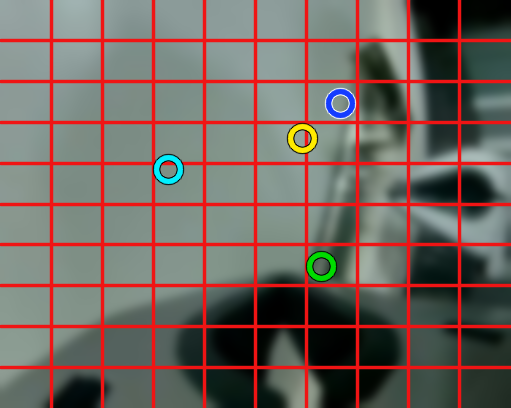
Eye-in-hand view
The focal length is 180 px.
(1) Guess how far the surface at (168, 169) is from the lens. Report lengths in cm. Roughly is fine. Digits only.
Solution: 10
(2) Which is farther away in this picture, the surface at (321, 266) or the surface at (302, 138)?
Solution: surface at (321, 266)
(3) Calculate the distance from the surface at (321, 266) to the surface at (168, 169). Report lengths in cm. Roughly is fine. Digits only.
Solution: 16
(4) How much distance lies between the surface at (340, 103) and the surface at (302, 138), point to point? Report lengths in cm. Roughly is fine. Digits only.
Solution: 8
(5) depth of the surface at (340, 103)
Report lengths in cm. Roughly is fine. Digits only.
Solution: 17
